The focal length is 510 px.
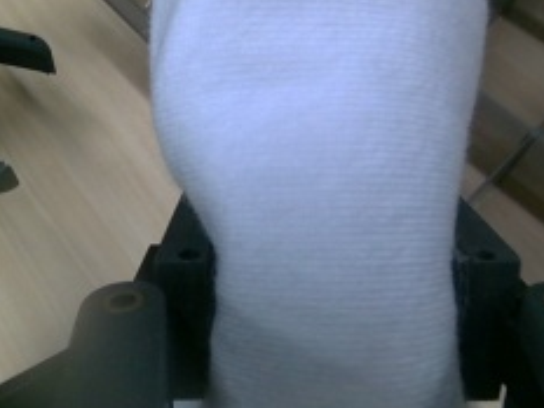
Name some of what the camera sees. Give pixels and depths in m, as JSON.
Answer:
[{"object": "rolled white sock", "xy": [317, 139], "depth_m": 0.071}]

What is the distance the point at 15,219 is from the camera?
30.3cm

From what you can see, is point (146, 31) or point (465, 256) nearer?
point (465, 256)

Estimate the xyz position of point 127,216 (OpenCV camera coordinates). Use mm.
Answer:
(-81, 7, 287)

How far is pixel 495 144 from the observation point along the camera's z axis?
23.4 centimetres

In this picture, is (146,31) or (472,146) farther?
(472,146)

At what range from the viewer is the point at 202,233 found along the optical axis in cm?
8.4

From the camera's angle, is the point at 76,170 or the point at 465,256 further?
the point at 76,170

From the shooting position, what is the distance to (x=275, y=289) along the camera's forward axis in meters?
0.075

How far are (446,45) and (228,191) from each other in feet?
0.131

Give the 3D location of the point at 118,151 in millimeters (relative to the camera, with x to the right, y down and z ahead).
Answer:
(-91, -31, 299)

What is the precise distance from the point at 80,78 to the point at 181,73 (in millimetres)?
270

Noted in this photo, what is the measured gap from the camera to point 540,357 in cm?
6.4

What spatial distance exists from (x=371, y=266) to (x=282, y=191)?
1.6 centimetres

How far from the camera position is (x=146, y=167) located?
0.292 metres

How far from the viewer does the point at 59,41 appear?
0.328m

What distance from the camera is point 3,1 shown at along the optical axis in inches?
13.72
